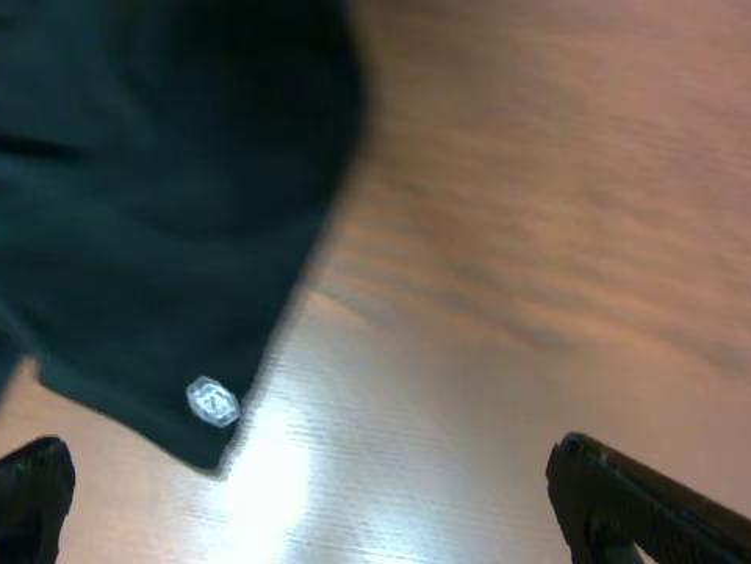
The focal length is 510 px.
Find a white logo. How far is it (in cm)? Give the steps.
Pixel: (212, 400)
Opposite edges: (193, 383), (233, 422)
Size in the image = sqrt((233 - 193)**2 + (422 - 383)**2) = 56 px
Real size ~ 2.8 cm
Depth = focal length * real size / size in the image = 510 * 2.8 / 56 = 25.5 cm
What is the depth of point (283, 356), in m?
0.243
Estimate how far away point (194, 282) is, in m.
0.231
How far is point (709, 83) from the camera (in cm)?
22.3
